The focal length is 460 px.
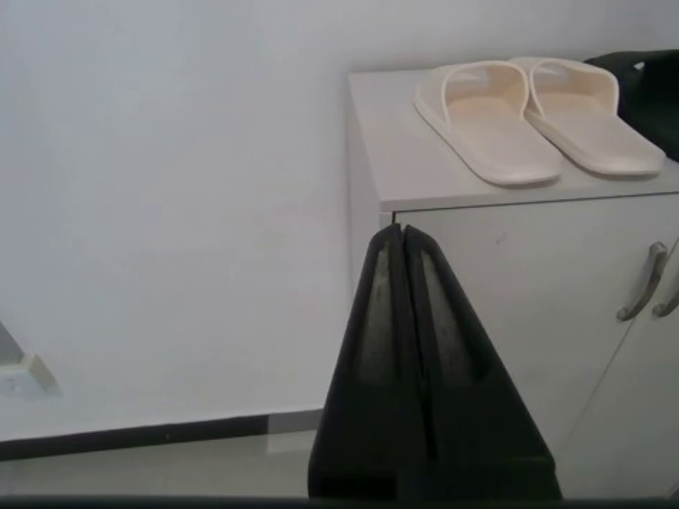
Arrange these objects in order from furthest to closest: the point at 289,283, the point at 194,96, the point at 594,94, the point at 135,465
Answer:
the point at 135,465
the point at 289,283
the point at 194,96
the point at 594,94

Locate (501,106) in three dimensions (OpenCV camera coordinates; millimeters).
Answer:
(131, -120, 364)

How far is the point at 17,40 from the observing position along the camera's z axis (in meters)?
0.48

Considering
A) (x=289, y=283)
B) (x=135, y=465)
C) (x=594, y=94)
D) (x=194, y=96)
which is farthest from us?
(x=135, y=465)

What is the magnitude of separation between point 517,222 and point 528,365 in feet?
0.61

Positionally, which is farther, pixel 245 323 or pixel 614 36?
pixel 245 323

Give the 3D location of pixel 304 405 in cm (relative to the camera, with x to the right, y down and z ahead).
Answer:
(-6.6, 29.0, 89.0)

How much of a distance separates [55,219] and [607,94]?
630 mm

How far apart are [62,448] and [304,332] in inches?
21.12

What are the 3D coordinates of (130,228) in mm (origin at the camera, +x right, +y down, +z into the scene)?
(-271, -35, 614)

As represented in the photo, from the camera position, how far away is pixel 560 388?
0.47 m

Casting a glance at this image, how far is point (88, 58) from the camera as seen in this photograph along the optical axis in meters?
0.49

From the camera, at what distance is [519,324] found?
0.40 metres

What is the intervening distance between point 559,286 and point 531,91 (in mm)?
161

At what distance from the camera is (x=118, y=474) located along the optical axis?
2.871ft

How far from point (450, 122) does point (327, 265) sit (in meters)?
0.36

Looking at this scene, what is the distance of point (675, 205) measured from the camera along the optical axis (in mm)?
332

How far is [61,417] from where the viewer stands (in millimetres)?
839

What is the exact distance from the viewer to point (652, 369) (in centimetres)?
46.9

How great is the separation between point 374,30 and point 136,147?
0.997 ft

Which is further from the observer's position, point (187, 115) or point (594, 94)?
point (187, 115)

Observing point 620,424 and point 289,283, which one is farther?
point 289,283

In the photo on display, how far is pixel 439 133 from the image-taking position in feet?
1.18
